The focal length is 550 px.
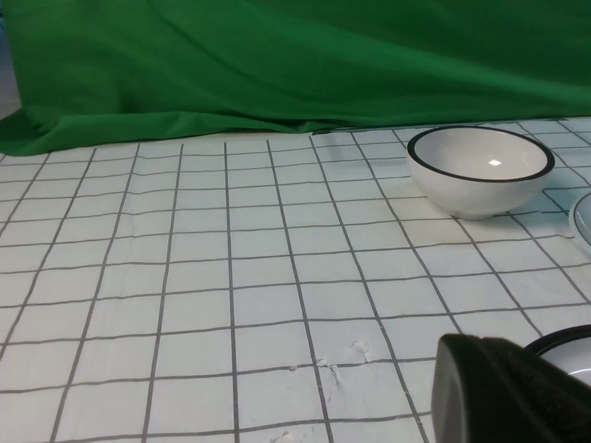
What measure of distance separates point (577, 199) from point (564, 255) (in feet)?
0.341

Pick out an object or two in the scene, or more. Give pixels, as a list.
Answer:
- black-rimmed bowl (480, 169)

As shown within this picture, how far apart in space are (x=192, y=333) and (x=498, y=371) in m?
0.288

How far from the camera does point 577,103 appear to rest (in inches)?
26.50

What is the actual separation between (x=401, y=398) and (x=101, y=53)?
47.5 centimetres

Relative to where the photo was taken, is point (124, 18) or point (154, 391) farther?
point (124, 18)

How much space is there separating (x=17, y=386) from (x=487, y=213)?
1.162 ft

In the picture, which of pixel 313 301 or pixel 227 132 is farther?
pixel 227 132

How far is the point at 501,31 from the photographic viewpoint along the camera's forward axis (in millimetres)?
630

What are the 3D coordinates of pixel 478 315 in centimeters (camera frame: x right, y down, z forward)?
(11.9, 6.2, 36.9)

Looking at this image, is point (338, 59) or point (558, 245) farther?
point (338, 59)

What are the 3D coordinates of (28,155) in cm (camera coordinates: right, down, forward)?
(-28.7, -7.1, 58.8)

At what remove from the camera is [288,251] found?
1.425 ft

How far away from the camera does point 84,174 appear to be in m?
0.552

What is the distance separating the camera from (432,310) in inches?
14.74

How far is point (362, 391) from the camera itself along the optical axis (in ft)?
1.028

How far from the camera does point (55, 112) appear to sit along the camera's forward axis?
613 mm

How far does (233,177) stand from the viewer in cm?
54.7
